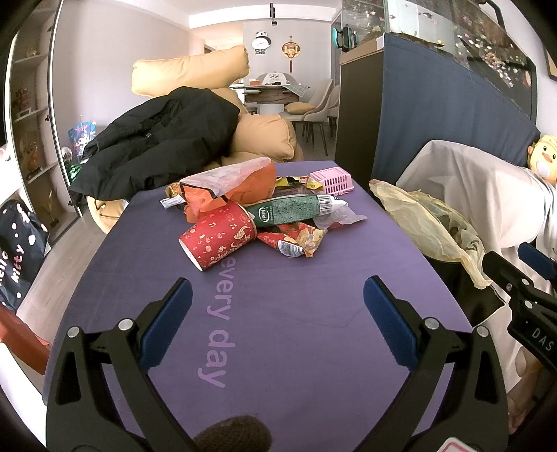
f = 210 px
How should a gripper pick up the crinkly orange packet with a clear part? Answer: Pinch it gently, without crushing the contents
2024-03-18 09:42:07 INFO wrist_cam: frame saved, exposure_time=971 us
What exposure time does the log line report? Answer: 971 us
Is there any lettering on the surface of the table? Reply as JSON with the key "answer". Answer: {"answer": "yes"}
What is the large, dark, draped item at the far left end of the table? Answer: A black jacket
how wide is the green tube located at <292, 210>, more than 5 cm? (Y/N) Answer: N
